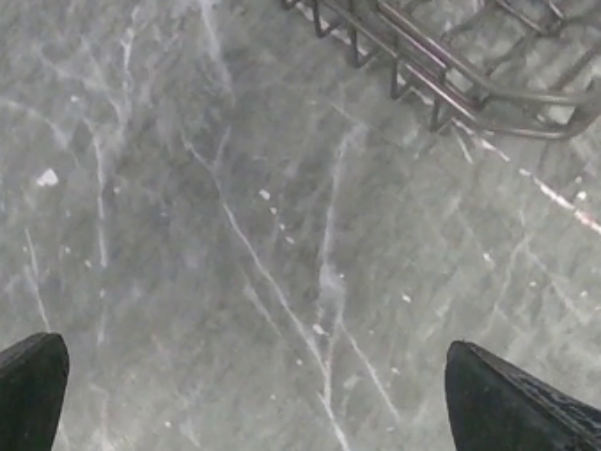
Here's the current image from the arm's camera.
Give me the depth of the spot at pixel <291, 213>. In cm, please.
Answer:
~38.9 cm.
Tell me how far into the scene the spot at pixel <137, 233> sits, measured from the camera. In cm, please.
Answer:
~39.9 cm.
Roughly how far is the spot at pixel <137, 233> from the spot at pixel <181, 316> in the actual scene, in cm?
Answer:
~5.7 cm.
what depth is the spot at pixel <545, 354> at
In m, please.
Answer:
~0.350 m.
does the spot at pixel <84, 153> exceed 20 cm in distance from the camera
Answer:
Yes.
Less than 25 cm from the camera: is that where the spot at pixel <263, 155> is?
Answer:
No.
